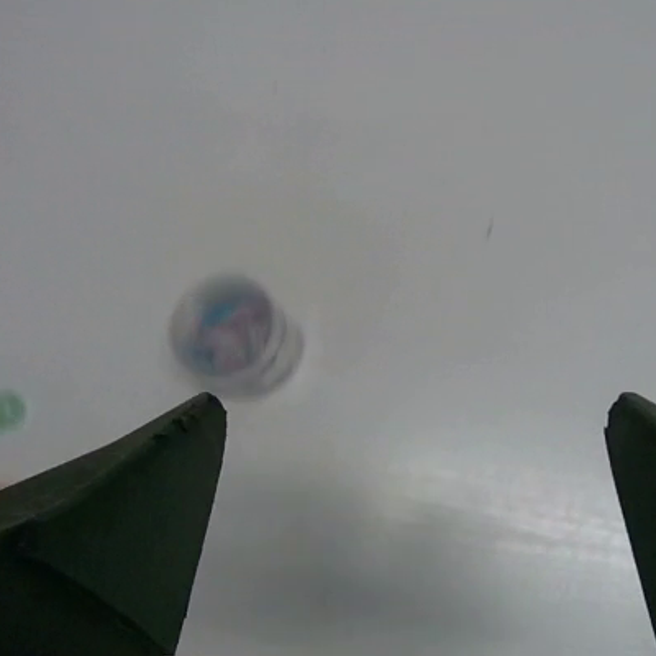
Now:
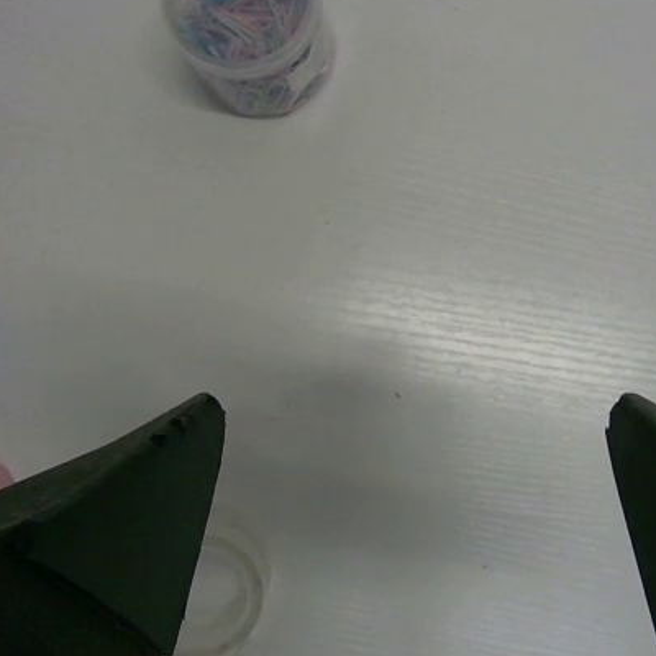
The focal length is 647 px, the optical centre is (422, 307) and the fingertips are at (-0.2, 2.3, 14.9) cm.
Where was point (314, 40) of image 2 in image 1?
[280, 347]
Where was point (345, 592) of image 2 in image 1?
out of view
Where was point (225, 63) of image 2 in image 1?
[212, 373]
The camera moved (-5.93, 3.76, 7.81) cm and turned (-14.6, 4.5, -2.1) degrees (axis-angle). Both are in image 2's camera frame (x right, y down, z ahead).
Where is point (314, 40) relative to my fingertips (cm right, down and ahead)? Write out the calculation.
Same point in image 1: (280, 347)
Lens distortion: small
With the camera's turn undone = (280, 347) rotated by (14.6, -4.5, 2.1) degrees = (224, 173)
Shift in y = 173 - 40 = 133 px
Pixels from centre = 173 - 307 = -134 px
Depth = (focal length * move down - pixels from centre * move ahead) / shift = (647 * 3.76 - (-134) * 7.81) / 133 = (2432.72 - (-1046.54)) / 133 = 3479.26 / 133 = 26.2 cm
Right of the camera = (x - centre x) * depth / focal length = (314 - 422) * 26.2 / 647 = -4.4 cm
Down from the camera = (y - centre y) * depth / focal length = (40 - 307) * 26.2 / 647 = -10.8 cm
Offset = (right, down, depth) - fingertips = (-4.4, -10.8, 26.2) - (-0.2, 2.3, 14.9) = (-4.2, -13.1, 11.3) cm
Between the fingers? no
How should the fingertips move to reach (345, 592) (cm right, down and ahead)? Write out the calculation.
Same point in image 1: out of view, so can't triangulate
Depth by eye: about 27.9 cm
Right of the camera = (x - centre x) * depth / focal length = (345 - 422) * 27.9 / 647 = -3.3 cm
Down from the camera = (y - centre y) * depth / focal length = (592 - 307) * 27.9 / 647 = 12.3 cm
Offset = (right, down, depth) - fingertips = (-3.3, 12.3, 27.9) - (-0.2, 2.3, 14.9) = (-3.1, 10.0, 13.0) cm
Between the fingers? no
